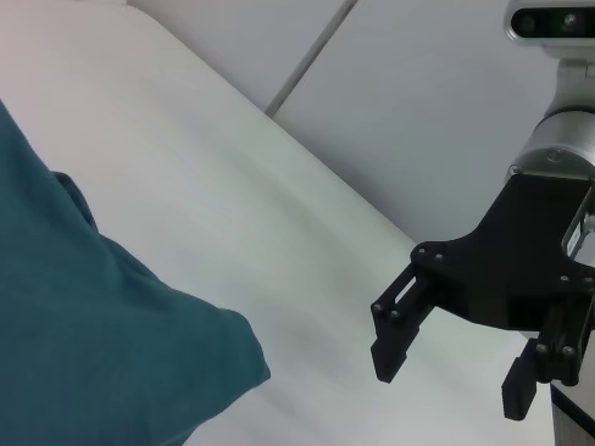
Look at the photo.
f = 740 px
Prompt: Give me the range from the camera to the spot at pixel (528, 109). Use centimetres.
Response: Maybe 72.5 centimetres.

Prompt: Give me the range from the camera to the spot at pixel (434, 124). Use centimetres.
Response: Maybe 75.4 centimetres.

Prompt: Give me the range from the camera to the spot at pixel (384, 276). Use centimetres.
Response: Maybe 64.9 centimetres.

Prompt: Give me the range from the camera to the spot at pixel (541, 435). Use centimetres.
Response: Maybe 59.8 centimetres.

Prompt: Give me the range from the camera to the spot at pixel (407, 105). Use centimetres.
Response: Maybe 75.6 centimetres.

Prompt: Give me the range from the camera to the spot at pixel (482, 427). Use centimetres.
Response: Maybe 53.9 centimetres.

